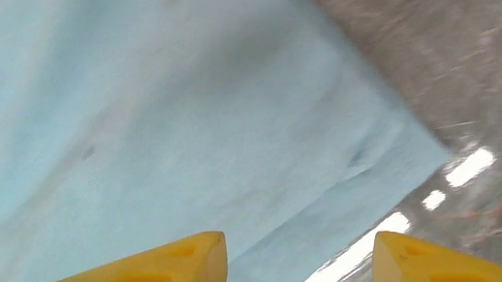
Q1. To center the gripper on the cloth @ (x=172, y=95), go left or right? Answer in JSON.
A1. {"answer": "left"}

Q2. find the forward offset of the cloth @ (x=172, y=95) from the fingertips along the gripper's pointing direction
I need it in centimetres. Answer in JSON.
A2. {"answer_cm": 7.7}

